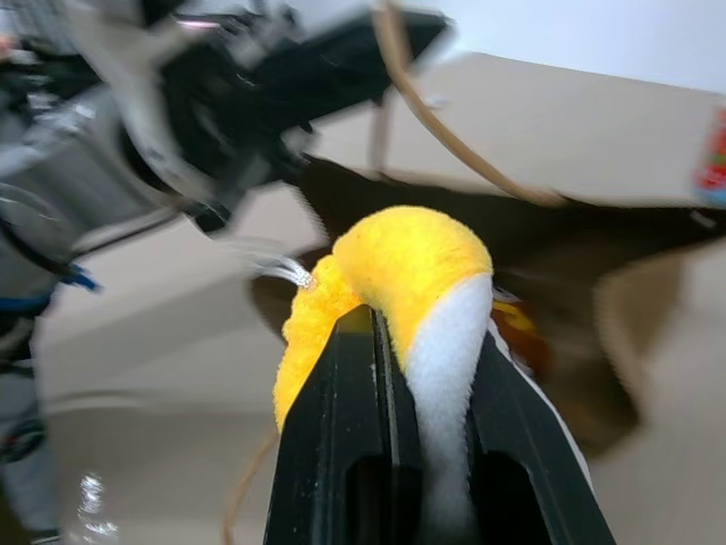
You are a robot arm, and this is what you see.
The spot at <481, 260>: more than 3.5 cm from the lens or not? Yes
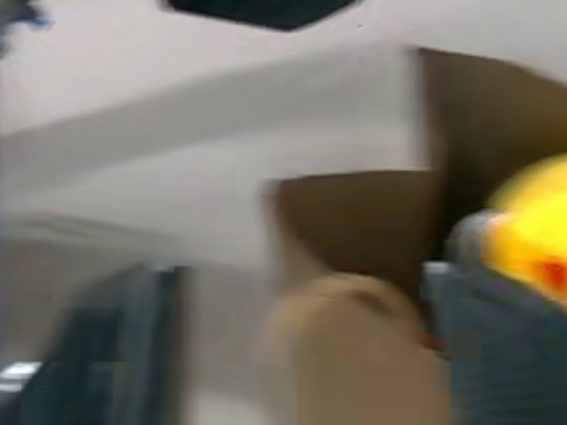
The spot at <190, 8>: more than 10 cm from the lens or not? Yes
